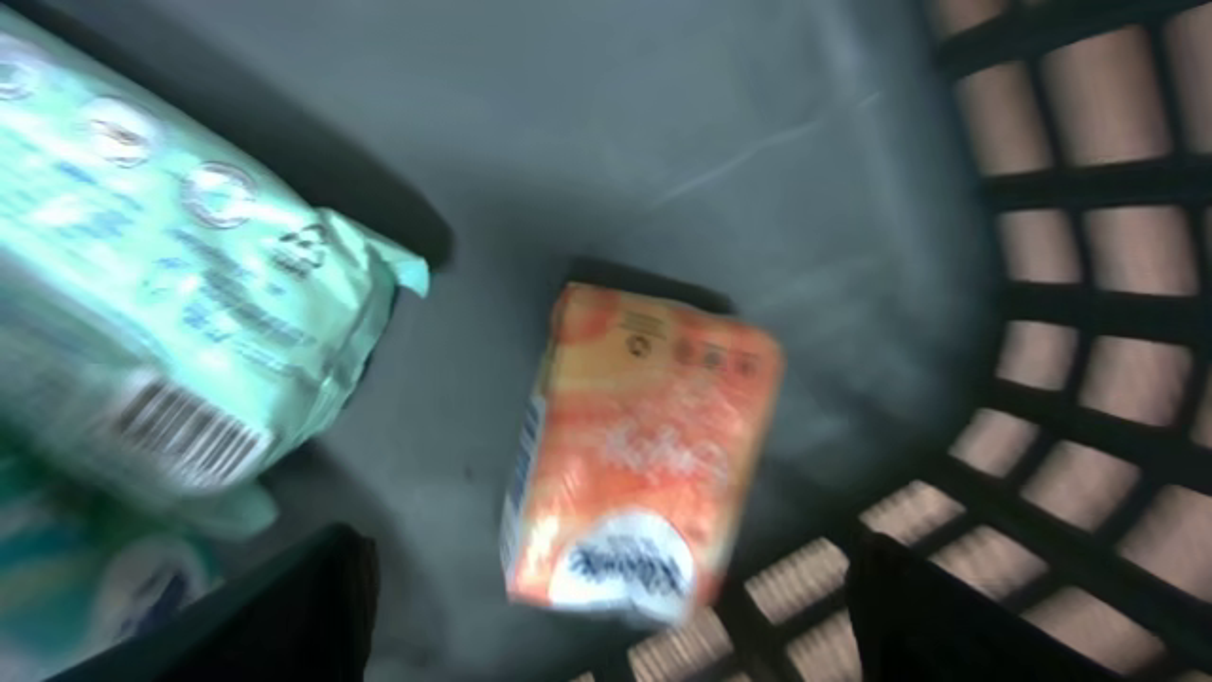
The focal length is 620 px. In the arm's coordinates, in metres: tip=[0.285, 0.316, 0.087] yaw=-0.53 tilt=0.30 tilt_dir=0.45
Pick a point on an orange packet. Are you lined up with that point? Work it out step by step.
Orange packet: at (658, 377)
Spot straight below the gripper: (570, 452)
Gap right in the picture ~ 0.020 m
Gap up in the picture ~ 0.016 m
Picture right, in the arm's axes = (cos(yaw), sin(yaw)) = (cos(-0.53), sin(-0.53)) = (0.863, -0.506)
Picture up, in the arm's axes = (-sin(yaw), cos(yaw)) = (0.506, 0.863)
Move = gap right * picture right + gap up * picture up = 0.020 * (0.863, -0.506) + 0.016 * (0.506, 0.863) = (0.025, 0.004) m
Target = tip + move = (0.285, 0.316) + (0.025, 0.004) = (0.310, 0.320) m
Length of the move = sqrt(0.025**2 + 0.004**2) = 0.025 m
Lined up (within 0.02 m)? 0.025 >= 0.02, so no
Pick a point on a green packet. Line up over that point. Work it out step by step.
Green packet: at (199, 292)
Spot straight below the gripper: (570, 452)
Gap right in the picture ~ -0.072 m
Gap up in the picture ~ 0.036 m
Picture right, in the arm's axes = (cos(yaw), sin(yaw)) = (cos(-0.53), sin(-0.53)) = (0.863, -0.506)
Picture up, in the arm's axes = (-sin(yaw), cos(yaw)) = (0.506, 0.863)
Move = gap right * picture right + gap up * picture up = -0.072 * (0.863, -0.506) + 0.036 * (0.506, 0.863) = (-0.044, 0.068) m
Target = tip + move = (0.285, 0.316) + (-0.044, 0.068) = (0.241, 0.384) m
Length of the move = sqrt((-0.044)**2 + 0.068**2) = 0.081 m
Lined up to begin with (within 0.02 m)? 0.081 >= 0.02, so no
